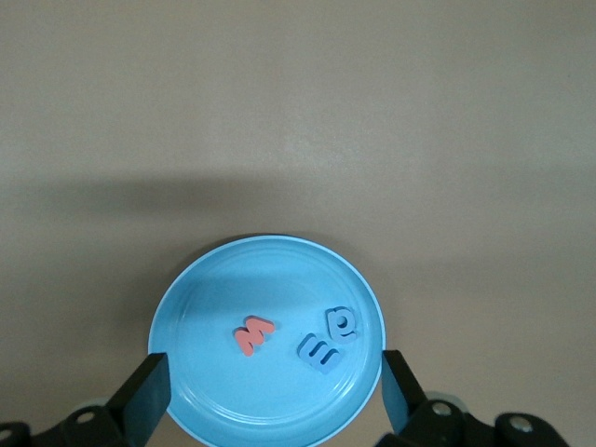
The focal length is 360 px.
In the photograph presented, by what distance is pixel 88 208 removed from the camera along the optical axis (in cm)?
29.1

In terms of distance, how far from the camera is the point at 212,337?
31.1 cm

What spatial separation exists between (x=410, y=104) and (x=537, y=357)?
0.922ft

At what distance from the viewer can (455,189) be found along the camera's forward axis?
1.067 feet

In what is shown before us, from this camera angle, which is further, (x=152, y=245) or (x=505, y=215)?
(x=505, y=215)

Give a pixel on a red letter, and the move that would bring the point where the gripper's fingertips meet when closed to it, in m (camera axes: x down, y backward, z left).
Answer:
[254,335], offset (0.035, -0.145, 0.028)

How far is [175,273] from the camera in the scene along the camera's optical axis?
1.003ft

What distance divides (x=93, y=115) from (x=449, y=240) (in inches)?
12.65

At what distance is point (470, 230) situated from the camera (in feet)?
1.089

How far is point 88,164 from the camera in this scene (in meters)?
0.287

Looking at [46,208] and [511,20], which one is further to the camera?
[511,20]

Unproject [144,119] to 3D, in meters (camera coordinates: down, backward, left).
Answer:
(-0.085, -0.288, 0.124)

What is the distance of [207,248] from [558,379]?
37.4 centimetres

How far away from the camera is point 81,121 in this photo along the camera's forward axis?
0.282 meters

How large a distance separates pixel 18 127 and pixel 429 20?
1.130 feet

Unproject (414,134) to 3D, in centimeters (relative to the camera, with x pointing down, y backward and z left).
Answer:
(-7.9, -31.5, -10.1)

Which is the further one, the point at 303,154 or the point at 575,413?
the point at 575,413

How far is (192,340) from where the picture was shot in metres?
0.308
